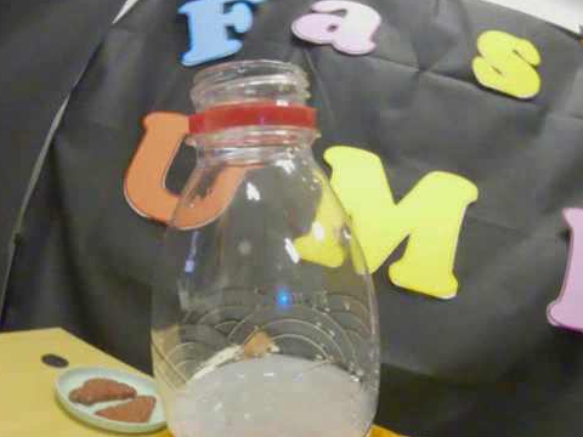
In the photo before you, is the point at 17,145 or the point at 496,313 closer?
the point at 496,313

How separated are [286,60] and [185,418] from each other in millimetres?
1047

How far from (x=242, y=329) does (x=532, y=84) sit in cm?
108.8

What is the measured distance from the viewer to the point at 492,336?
2.187ft

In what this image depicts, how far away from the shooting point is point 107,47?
1.086 metres

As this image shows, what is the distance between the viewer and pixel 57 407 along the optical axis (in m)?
0.455

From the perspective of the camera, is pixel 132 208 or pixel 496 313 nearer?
pixel 496 313

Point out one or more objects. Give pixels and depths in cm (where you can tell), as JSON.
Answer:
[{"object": "small green plate", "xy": [72, 381], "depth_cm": 54.8}, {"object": "clear plastic bottle", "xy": [264, 305]}]

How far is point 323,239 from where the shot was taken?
0.307 feet

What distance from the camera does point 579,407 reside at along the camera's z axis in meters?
0.587

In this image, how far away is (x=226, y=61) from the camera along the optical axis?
1.017m

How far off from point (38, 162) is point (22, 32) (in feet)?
1.556

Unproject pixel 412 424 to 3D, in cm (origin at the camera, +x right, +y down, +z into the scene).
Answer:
(24.1, 44.4, 64.3)

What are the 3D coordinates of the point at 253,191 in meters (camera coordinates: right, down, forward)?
(-0.009, -0.008, 0.094)

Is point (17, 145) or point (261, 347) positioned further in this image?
point (17, 145)

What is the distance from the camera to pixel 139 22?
3.721 feet

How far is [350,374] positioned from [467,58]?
105.8cm

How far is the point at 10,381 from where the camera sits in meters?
0.479
